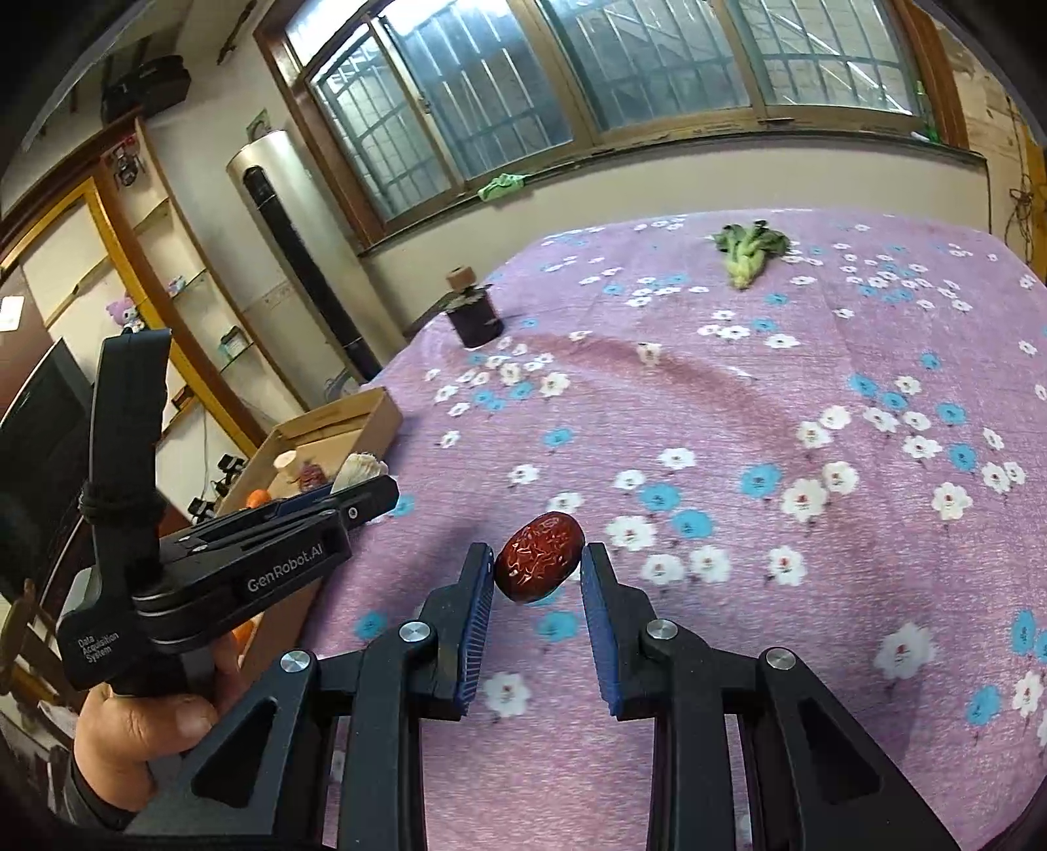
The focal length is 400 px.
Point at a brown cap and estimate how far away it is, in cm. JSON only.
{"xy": [459, 279], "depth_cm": 43.0}
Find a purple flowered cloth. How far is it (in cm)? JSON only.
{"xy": [809, 459], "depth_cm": 18.3}
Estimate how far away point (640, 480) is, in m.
0.231
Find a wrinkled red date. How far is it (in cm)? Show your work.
Pixel: (540, 556)
Edge pixels: (503, 593), (575, 520)
Span in pixels = √((575 − 503)² + (593 − 520)²) = 103 px
Physical span ≈ 3.2 cm
Distance = focal length × physical span ÷ span in pixels = 400 × 3.2 ÷ 103 = 12.4 cm
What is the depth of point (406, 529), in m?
0.280
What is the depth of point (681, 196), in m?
1.037
